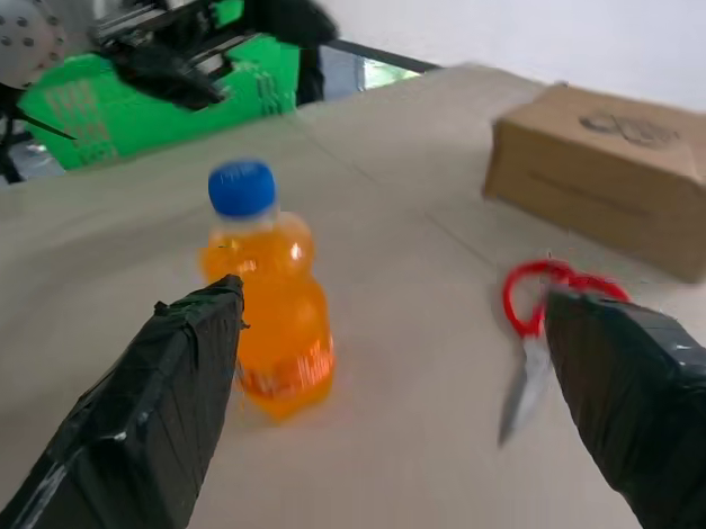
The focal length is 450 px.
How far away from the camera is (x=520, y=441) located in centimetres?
24.7

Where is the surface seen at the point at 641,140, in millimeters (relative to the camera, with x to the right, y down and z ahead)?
(233, -101, 358)

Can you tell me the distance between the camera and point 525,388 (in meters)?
0.273

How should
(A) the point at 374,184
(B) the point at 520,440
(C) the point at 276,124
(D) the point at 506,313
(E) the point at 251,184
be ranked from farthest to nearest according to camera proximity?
(C) the point at 276,124 > (A) the point at 374,184 > (D) the point at 506,313 > (B) the point at 520,440 > (E) the point at 251,184

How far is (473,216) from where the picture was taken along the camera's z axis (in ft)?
1.403

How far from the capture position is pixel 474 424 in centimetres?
25.7

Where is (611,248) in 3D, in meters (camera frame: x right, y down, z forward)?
(0.219, -0.014, 0.376)

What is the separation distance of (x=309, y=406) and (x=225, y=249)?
126 millimetres

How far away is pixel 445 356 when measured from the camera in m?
0.297

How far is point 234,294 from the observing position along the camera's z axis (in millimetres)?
96

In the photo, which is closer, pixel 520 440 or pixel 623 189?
pixel 520 440

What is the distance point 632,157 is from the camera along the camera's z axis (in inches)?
13.28

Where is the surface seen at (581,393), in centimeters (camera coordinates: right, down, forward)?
(4.3, 2.4, 8.4)

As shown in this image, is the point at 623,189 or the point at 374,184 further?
the point at 374,184

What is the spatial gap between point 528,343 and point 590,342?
236 millimetres

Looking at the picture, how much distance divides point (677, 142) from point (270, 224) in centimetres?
34.3

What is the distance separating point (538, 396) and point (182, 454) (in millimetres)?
250

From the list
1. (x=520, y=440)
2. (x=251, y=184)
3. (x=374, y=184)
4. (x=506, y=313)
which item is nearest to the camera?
(x=251, y=184)

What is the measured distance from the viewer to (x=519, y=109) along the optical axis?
0.409m

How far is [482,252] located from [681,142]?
175 millimetres

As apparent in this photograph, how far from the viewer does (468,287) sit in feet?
1.147

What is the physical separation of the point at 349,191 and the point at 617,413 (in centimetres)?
41.3

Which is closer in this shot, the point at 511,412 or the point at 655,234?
the point at 511,412
